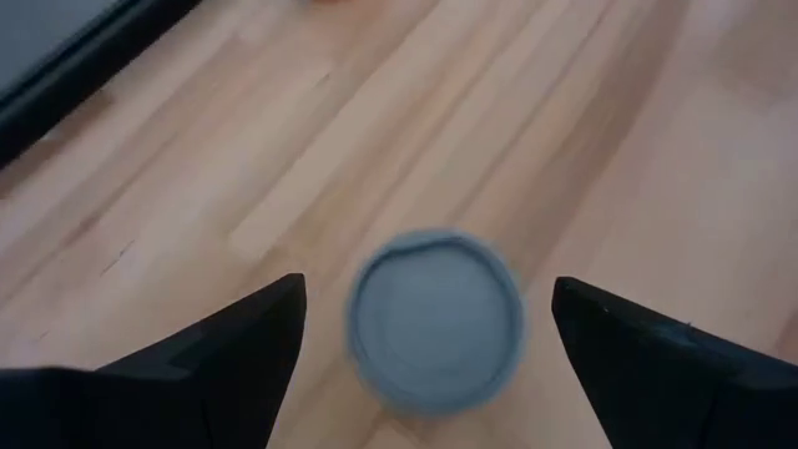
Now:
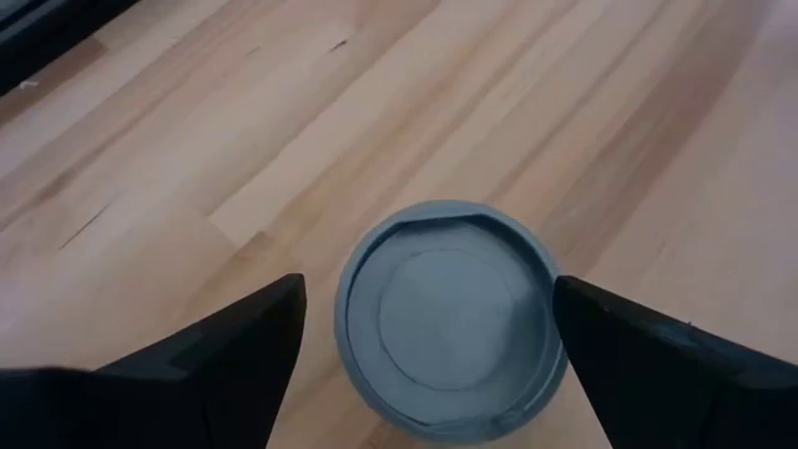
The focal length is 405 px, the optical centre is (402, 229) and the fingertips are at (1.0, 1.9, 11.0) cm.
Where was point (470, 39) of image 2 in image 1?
[436, 65]
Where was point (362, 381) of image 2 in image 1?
[370, 366]
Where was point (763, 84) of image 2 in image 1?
[683, 83]
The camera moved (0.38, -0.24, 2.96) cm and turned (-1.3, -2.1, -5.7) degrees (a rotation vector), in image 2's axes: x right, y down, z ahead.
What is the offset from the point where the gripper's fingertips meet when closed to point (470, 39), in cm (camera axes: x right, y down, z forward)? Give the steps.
Match in image 1: (436, 65)
Lens distortion: small, but the shift is too small to rely on once the turn is undone
Estimated depth ≈ 21.1 cm
Right of the camera = (x − centre x) × depth / focal length = (470 − 402) × 21.1 / 405 = 3.5 cm
Down from the camera = (y − centre y) × depth / focal length = (39 − 229) × 21.1 / 405 = -9.9 cm
Offset = (right, down, depth) − fingertips = (3.5, -9.9, 21.1) − (1.0, 1.9, 11.0) = (2.5, -11.8, 10.1) cm
Between the fingers? no
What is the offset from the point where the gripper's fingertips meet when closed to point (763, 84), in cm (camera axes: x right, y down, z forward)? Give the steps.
Match in image 1: (683, 83)
Lens distortion: small
With the camera's turn undone = (683, 83) rotated by (1.3, 2.1, 5.7) degrees = (722, 99)
Shift in x = 722 − 763 = -41 px
Pixels from centre = 722 − 402 = 320 px
Depth = (focal length × move right − pixels from centre × move ahead) / shift = (405 × 0.38 − 320 × 2.96) / (-41) = (153.9 − 947.2) / (-41) = -793.3 / (-41) = 19.3 cm
Right of the camera ≈ 17.5 cm
Down from the camera ≈ -7.0 cm
Offset = (right, down, depth) − fingertips = (17.5, -7.0, 19.3) − (1.0, 1.9, 11.0) = (16.5, -8.9, 8.3) cm
Between the fingers? no
